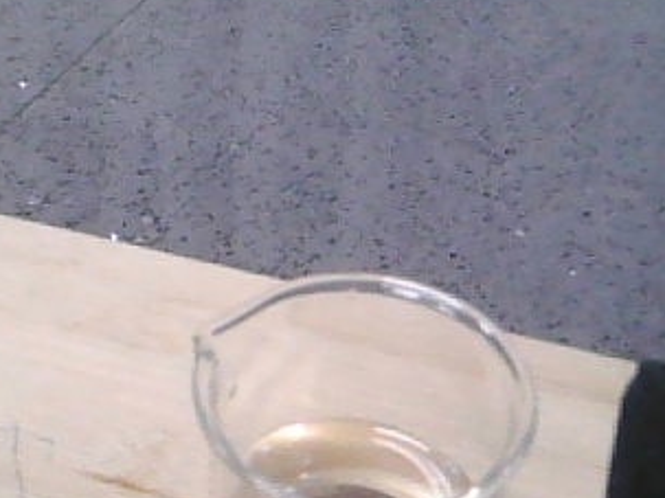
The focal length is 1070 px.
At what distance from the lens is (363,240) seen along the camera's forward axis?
1.038 ft

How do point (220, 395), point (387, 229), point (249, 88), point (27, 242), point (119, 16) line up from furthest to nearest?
1. point (119, 16)
2. point (249, 88)
3. point (387, 229)
4. point (27, 242)
5. point (220, 395)

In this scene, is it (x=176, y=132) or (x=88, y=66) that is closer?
(x=176, y=132)

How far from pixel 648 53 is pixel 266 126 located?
0.527 feet

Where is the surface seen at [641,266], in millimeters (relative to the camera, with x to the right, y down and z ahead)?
(87, 5, 313)

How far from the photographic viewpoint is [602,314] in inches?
11.62

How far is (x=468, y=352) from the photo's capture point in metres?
0.171

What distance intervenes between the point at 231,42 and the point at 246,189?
0.106 m

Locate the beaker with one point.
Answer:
[365, 494]

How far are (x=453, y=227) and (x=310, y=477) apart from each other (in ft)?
0.541

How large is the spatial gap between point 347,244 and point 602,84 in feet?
0.471

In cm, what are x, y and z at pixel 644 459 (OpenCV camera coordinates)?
(3.1, 2.1, 11.2)

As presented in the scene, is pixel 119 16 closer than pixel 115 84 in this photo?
No

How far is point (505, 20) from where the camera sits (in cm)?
44.4

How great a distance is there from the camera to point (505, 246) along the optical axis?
31.8 cm

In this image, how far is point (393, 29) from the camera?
1.425 feet

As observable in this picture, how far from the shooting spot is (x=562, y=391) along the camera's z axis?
0.799ft

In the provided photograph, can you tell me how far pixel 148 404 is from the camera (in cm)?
23.3
